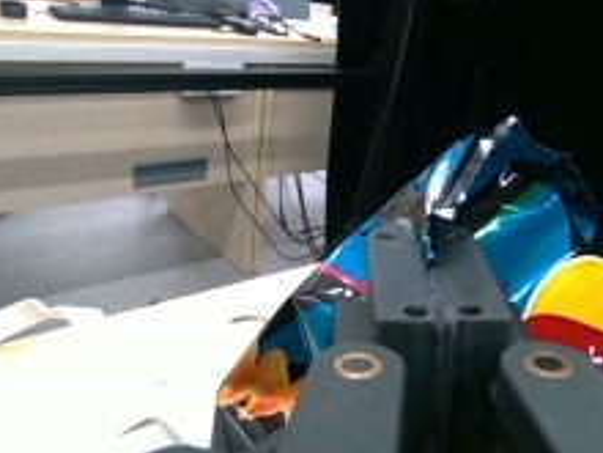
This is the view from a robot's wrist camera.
Seen from the camera, the spot at (x=319, y=108) lies at a depth of 6.2 ft.
Along the camera's viewing axis, the spot at (x=209, y=113) is 5.5 ft out.
The straight-line distance between the spot at (x=26, y=100) and the spot at (x=209, y=113) is 1.5 ft.
The distance between the lens and the spot at (x=363, y=366) is 0.2 ft.
Seen from the camera, of the spot at (x=368, y=42) and the spot at (x=456, y=300) the further one is the spot at (x=368, y=42).
